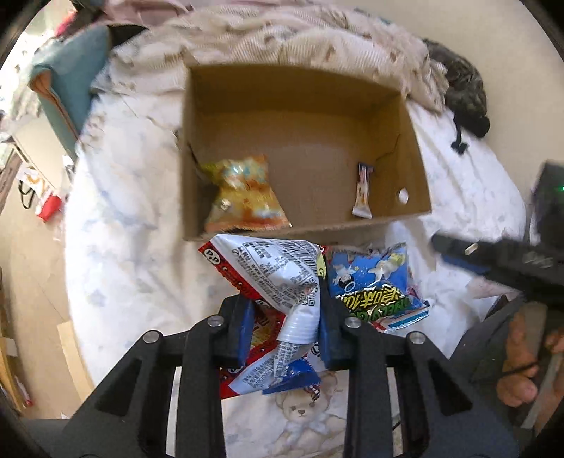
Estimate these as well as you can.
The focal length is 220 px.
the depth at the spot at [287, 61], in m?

0.393 metres

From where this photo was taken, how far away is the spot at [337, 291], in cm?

20.0 centimetres

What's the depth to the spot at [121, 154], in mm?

283 millimetres

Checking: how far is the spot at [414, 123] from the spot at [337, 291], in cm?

51.1 centimetres

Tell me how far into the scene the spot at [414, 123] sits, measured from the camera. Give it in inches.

17.8 inches

